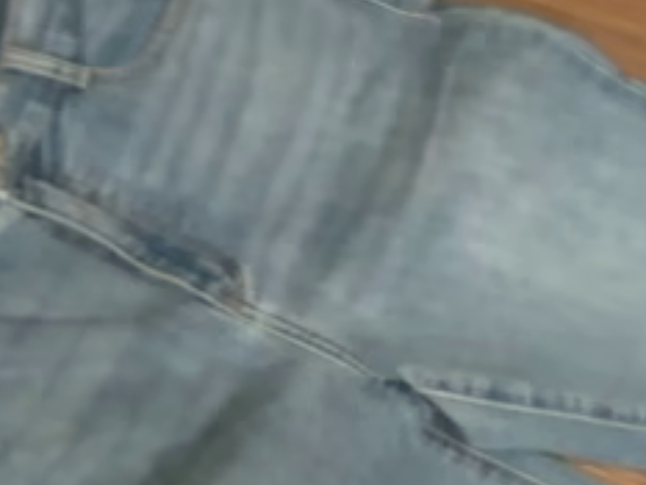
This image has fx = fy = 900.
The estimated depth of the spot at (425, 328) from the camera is 20.1in.
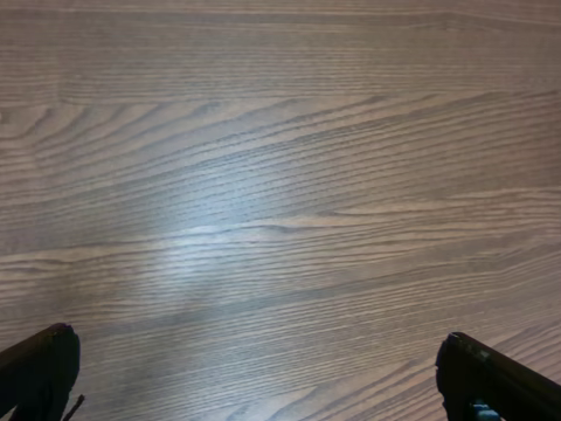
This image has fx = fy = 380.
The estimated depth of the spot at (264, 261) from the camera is 14.2in.
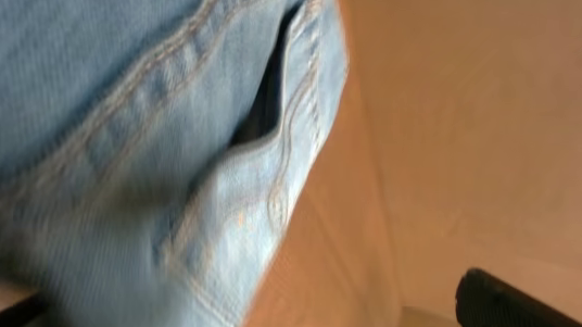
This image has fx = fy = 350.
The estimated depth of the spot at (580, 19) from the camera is 10.2in.
